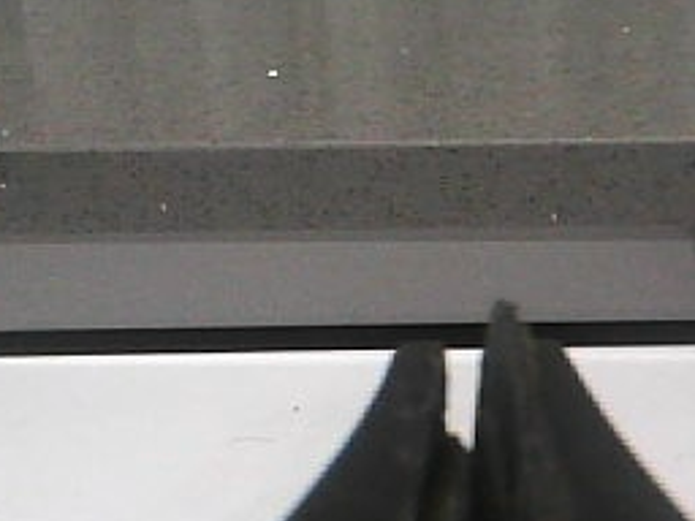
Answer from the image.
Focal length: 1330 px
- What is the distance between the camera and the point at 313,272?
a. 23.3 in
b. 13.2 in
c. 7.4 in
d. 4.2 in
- a
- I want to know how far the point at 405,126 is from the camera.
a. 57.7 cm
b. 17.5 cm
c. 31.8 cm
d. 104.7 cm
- a
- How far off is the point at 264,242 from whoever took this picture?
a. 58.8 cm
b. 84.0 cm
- a
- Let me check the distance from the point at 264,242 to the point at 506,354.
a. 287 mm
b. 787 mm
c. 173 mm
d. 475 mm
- d
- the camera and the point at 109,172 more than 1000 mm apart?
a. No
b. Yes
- a
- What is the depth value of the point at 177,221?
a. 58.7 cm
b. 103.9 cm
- a
